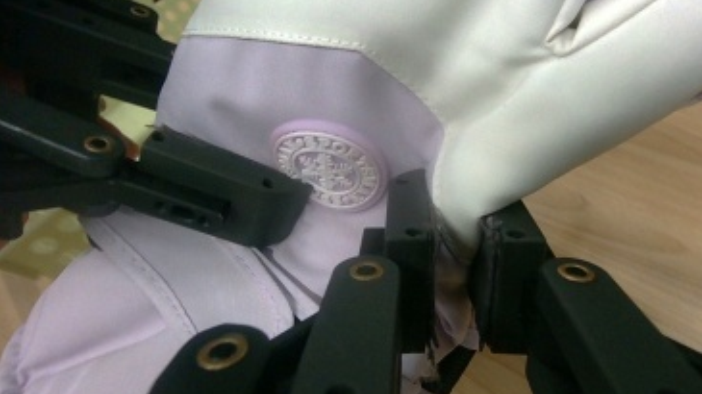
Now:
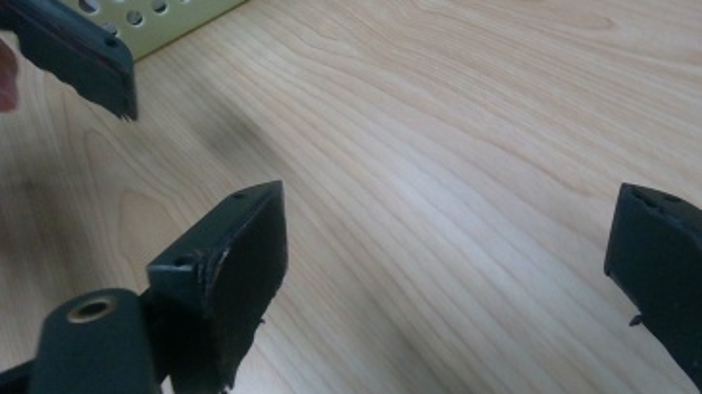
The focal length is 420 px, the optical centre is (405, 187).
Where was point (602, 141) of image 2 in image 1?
hidden
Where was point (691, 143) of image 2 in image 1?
hidden
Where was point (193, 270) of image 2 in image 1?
on the gripper
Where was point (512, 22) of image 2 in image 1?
hidden
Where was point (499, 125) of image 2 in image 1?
hidden
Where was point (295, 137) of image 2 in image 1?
hidden
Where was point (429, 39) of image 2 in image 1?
hidden
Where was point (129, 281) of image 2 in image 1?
out of view
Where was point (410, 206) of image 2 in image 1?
out of view
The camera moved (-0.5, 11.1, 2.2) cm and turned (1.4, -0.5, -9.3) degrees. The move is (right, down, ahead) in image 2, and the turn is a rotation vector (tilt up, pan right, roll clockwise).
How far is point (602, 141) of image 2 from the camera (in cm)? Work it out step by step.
In image 1: hidden, so can't triangulate
Estimated depth ≈ 16.5 cm
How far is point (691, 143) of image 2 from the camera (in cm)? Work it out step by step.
In image 1: hidden, so can't triangulate
Estimated depth ≈ 15.9 cm
